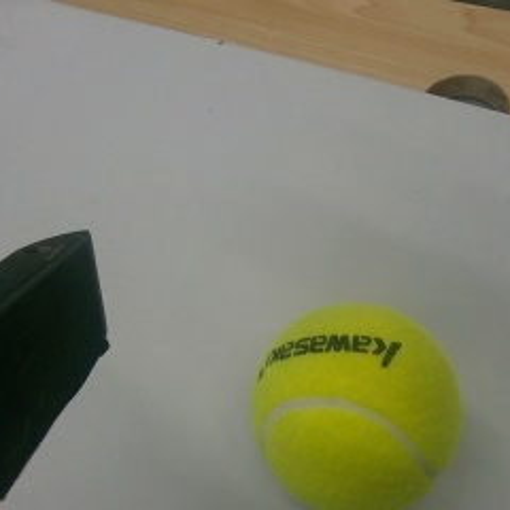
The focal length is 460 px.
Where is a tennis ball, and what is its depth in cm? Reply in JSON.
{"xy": [358, 404], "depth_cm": 12.4}
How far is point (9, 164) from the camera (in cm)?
27.7
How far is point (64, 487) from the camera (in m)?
0.188
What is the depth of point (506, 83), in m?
0.269
